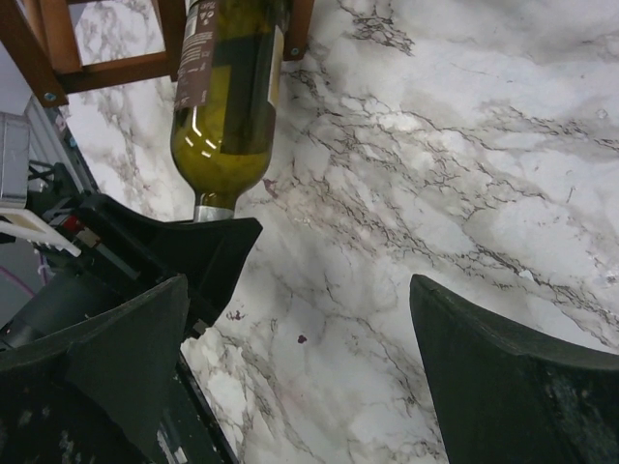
**Question:** Is the bottle near [233, 45] further left than the gripper is? Write 1 for yes and 0 for no.
**Answer:** 1

**Question:** Q: how far are the fingertips from the wooden wine rack near [52, 72]?
**Answer:** About 28.8 cm

**Question:** What's the remaining forward stroke to the bottle near [233, 45]?
**Answer:** About 18.3 cm

